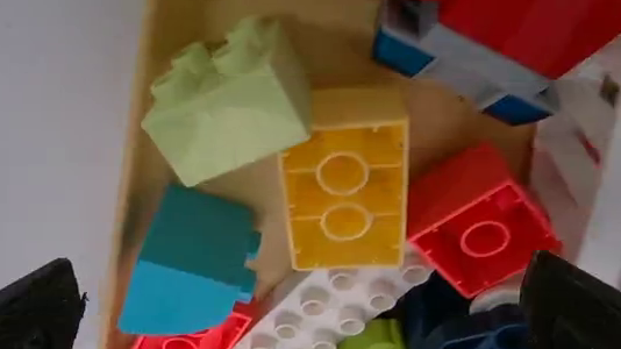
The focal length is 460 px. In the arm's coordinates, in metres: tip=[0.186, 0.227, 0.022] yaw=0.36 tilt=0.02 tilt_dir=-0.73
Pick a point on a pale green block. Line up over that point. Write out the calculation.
Pale green block: pixel (233, 105)
Going straight down, the gripper lands at: (299, 198)
Offset right in the picture ≈ -0.014 m
Offset up in the picture ≈ 0.031 m
Picture right, in the arm's axes = (cos(yaw), sin(yaw)) = (cos(0.36), sin(0.36)) = (0.936, 0.352)
Picture up, in the arm's axes = (-sin(yaw), cos(yaw)) = (-0.352, 0.936)
Move = offset right × picture right + offset up × picture up = -0.014 × (0.936, 0.352) + 0.031 × (-0.352, 0.936) = (-0.024, 0.024) m
Goal = tip + move = (0.186, 0.227) + (-0.024, 0.024) = (0.162, 0.251) m
Distance to move = √((-0.024)² + 0.024²) = 0.034 m
Lined up to begin with (within 0.02 m)? 0.034 ≥ 0.02, so no
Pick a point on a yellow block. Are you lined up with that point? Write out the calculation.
Yellow block: pixel (344, 211)
Going straight down, the gripper lands at: (299, 198)
Offset right in the picture ≈ 0.013 m
Offset up in the picture ≈ -0.006 m
Picture right, in the arm's axes = (cos(yaw), sin(yaw)) = (cos(0.36), sin(0.36)) = (0.936, 0.352)
Picture up, in the arm's axes = (-sin(yaw), cos(yaw)) = (-0.352, 0.936)
Move = offset right × picture right + offset up × picture up = 0.013 × (0.936, 0.352) + (-0.006) × (-0.352, 0.936) = (0.014, -0.001) m
Goal = tip + move = (0.186, 0.227) + (0.014, -0.001) = (0.200, 0.226) m
Distance to move = √(0.014² + (-0.001)²) = 0.014 m
Lined up (within 0.02 m)? 0.014 < 0.02, so yes
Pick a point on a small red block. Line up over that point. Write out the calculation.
Small red block: pixel (484, 215)
Going straight down, the gripper lands at: (299, 198)
Offset right in the picture ≈ 0.049 m
Offset up in the picture ≈ -0.006 m
Picture right, in the arm's axes = (cos(yaw), sin(yaw)) = (cos(0.36), sin(0.36)) = (0.936, 0.352)
Picture up, in the arm's axes = (-sin(yaw), cos(yaw)) = (-0.352, 0.936)
Move = offset right × picture right + offset up × picture up = 0.049 × (0.936, 0.352) + (-0.006) × (-0.352, 0.936) = (0.048, 0.012) m
Goal = tip + move = (0.186, 0.227) + (0.048, 0.012) = (0.234, 0.239) m
Distance to move = √(0.048² + 0.012²) = 0.049 m
Lined up to begin with (within 0.02 m)? 0.049 ≥ 0.02, so no
